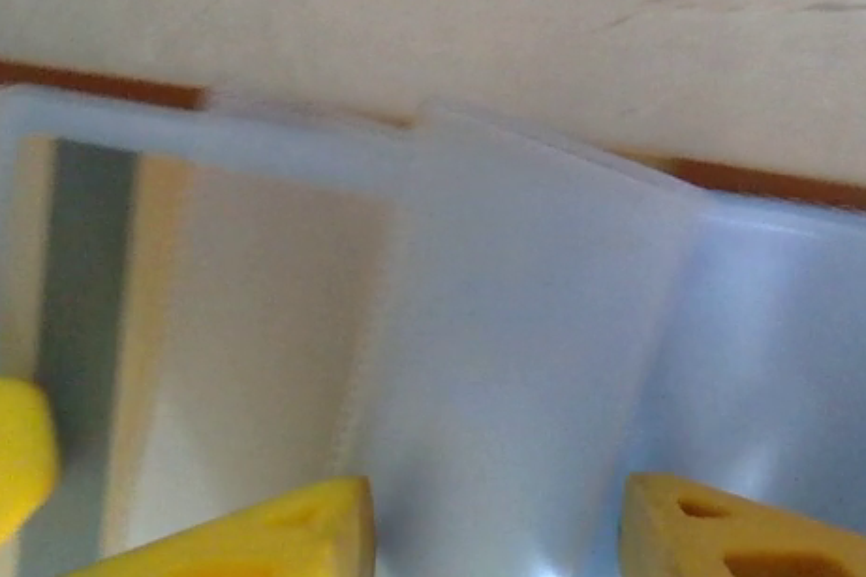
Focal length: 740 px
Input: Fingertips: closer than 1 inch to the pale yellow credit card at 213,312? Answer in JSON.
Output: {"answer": false}
